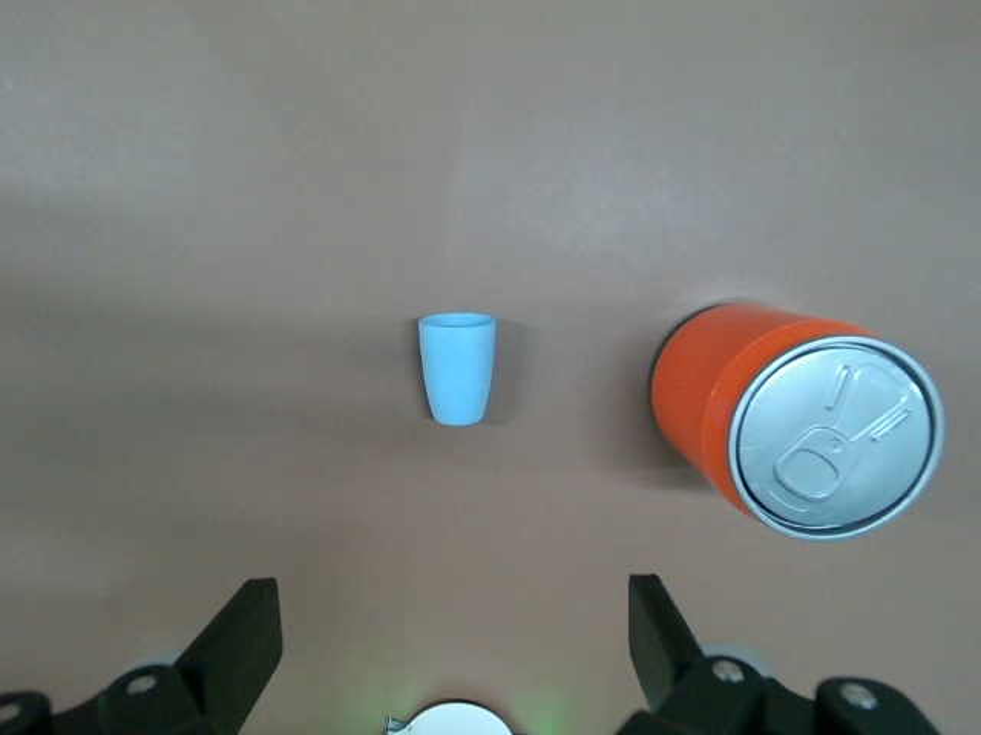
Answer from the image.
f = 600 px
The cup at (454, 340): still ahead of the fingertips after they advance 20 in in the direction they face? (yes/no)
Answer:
No
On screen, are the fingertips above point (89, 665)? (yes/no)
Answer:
Yes
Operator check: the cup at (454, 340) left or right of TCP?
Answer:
left
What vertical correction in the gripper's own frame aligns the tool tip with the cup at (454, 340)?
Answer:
Up by 1.6 in
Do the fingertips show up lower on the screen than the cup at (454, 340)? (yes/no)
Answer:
Yes
